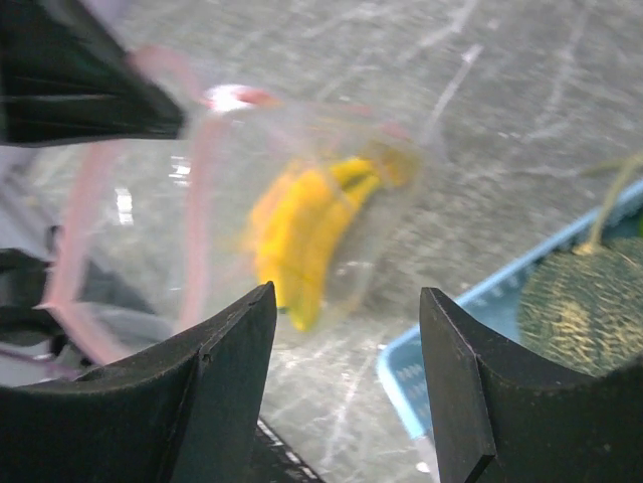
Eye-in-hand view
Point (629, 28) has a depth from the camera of 356 millimeters.
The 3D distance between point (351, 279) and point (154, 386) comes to 368 millimeters.
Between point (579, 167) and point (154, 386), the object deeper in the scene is point (579, 167).
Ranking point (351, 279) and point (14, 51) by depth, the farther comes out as point (351, 279).
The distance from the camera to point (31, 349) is 491 millimeters.
